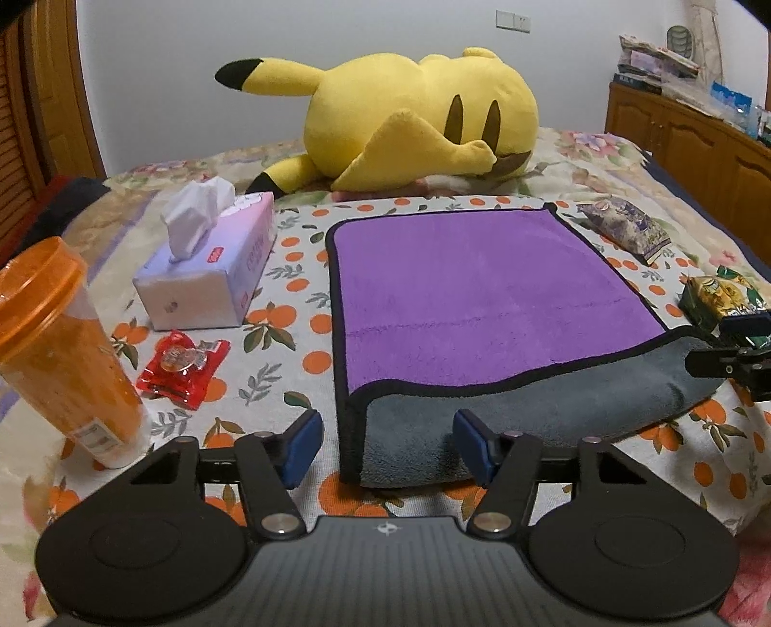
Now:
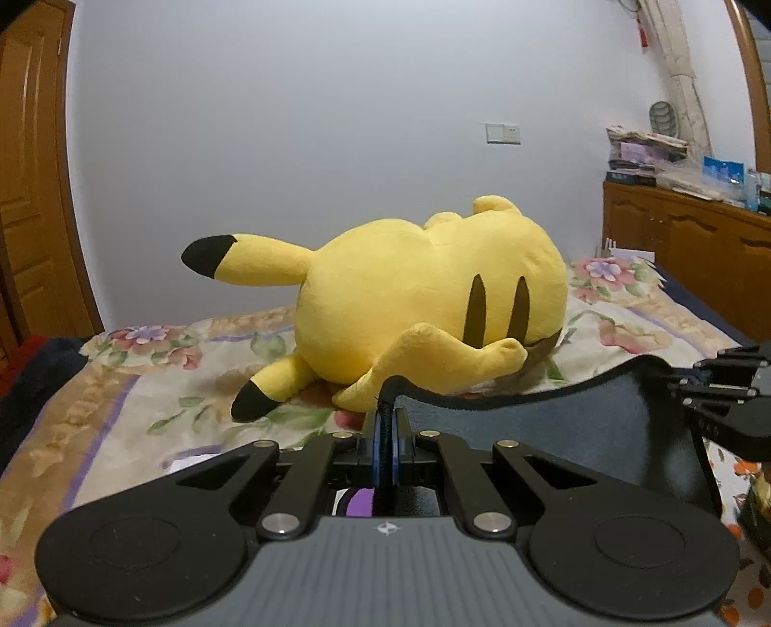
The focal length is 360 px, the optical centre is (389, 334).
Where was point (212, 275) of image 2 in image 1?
[240, 87]
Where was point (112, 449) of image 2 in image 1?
[135, 235]
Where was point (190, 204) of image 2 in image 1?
[202, 70]
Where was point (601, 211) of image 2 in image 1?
[605, 108]
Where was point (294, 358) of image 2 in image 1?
[301, 157]
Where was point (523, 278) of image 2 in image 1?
[496, 101]
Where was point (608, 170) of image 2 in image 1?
[616, 72]
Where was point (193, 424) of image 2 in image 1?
hidden
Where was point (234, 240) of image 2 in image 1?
[261, 61]
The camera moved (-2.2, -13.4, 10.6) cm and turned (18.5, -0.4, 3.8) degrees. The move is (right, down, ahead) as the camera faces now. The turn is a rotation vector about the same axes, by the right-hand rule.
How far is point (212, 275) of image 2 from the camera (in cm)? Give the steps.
Match in image 1: (240, 87)
Lens distortion: too large to triangulate
Estimated depth ≈ 39.7 cm
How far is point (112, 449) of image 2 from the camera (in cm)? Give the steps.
Match in image 1: (135, 235)
Lens distortion: too large to triangulate
Estimated depth ≈ 35.5 cm
